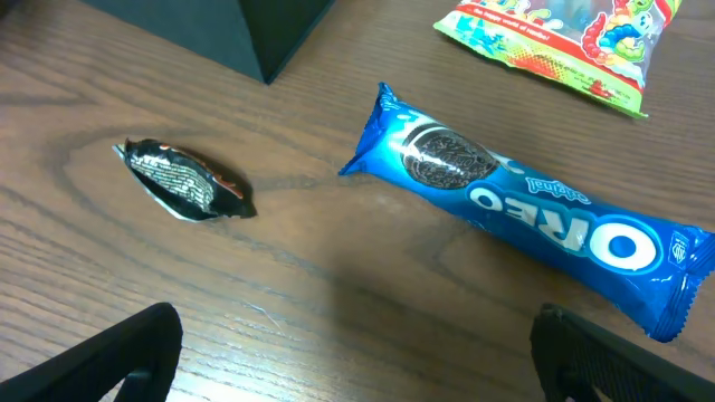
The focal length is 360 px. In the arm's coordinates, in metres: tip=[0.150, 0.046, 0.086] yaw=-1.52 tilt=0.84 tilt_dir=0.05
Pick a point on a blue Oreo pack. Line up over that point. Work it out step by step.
Blue Oreo pack: at (639, 256)
Going straight down, the gripper lands at: (353, 345)
Error right in the image ≈ 0.129 m
Error up in the image ≈ 0.035 m
Image right, in the arm's axes = (cos(yaw), sin(yaw)) = (cos(-1.52), sin(-1.52)) = (0.051, -0.999)
Image up, in the arm's axes = (-sin(yaw), cos(yaw)) = (0.999, 0.051)
Move = error right × image right + error up × image up = 0.129 × (0.051, -0.999) + 0.035 × (0.999, 0.051) = (0.042, -0.127) m
Target = tip + move = (0.150, 0.046) + (0.042, -0.127) = (0.192, -0.081) m
Distance to move = √(0.042² + (-0.127)²) = 0.134 m
Lined up before the move (within 0.02 m)? 0.134 ≥ 0.02, so no
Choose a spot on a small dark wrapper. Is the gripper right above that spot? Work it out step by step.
Small dark wrapper: at (202, 197)
Going straight down, the gripper lands at: (353, 345)
Error right in the image ≈ -0.079 m
Error up in the image ≈ 0.070 m
Image right, in the arm's axes = (cos(yaw), sin(yaw)) = (cos(-1.52), sin(-1.52)) = (0.051, -0.999)
Image up, in the arm's axes = (-sin(yaw), cos(yaw)) = (0.999, 0.051)
Move = error right × image right + error up × image up = -0.079 × (0.051, -0.999) + 0.070 × (0.999, 0.051) = (0.066, 0.082) m
Target = tip + move = (0.150, 0.046) + (0.066, 0.082) = (0.216, 0.128) m
Distance to move = √(0.066² + 0.082²) = 0.105 m
Lined up (within 0.02 m)? 0.105 ≥ 0.02, so no
